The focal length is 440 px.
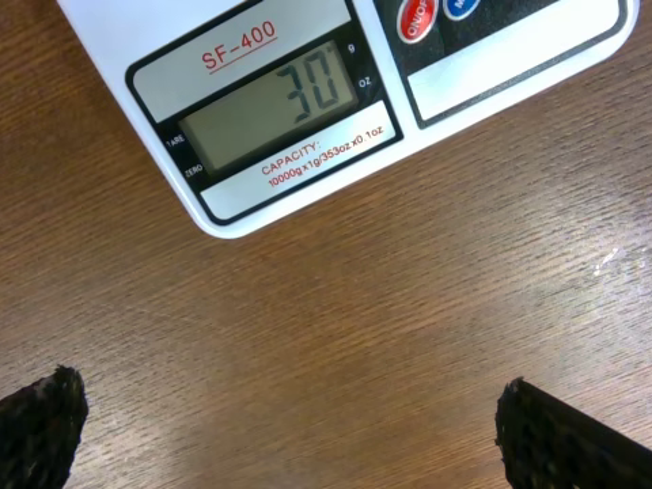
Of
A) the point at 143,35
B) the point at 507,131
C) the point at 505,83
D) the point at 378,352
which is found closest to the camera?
the point at 143,35

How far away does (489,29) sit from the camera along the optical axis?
5.28 inches

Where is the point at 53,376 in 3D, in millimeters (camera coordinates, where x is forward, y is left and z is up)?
(83, 54, -26)

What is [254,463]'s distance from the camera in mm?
200

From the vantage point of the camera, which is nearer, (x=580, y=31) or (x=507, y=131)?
(x=580, y=31)

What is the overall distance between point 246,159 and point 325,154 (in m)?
0.025

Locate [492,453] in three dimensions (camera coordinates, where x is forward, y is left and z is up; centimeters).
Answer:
(20.9, -7.7, -9.7)

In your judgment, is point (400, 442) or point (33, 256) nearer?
point (33, 256)

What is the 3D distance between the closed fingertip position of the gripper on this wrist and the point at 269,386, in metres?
0.098

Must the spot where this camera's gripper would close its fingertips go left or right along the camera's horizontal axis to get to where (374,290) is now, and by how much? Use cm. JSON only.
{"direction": "right", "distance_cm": 2.6}

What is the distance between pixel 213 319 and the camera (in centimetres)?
17.5

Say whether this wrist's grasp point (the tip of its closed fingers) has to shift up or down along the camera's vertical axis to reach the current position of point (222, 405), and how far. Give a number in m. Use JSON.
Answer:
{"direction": "down", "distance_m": 0.036}

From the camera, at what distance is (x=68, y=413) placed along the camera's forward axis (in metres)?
0.086

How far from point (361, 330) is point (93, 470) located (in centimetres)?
13.9

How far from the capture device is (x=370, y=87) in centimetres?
13.6

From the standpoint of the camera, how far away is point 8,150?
0.148m

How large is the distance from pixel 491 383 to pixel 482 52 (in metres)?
0.136

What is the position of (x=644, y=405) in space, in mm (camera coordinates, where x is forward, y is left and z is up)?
(207, -144, -73)

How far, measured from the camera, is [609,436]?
0.070 metres

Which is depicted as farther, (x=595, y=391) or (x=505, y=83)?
(x=595, y=391)

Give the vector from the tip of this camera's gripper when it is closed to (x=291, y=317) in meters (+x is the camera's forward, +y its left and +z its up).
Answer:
(0.083, 0.008, 0.005)

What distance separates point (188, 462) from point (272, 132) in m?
0.154

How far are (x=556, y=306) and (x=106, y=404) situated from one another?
19.4cm

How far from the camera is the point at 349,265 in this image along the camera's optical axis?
173 millimetres

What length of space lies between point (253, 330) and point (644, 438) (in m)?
0.190

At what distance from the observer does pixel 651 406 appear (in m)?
0.208

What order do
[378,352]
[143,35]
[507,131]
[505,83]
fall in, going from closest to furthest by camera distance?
[143,35]
[505,83]
[507,131]
[378,352]
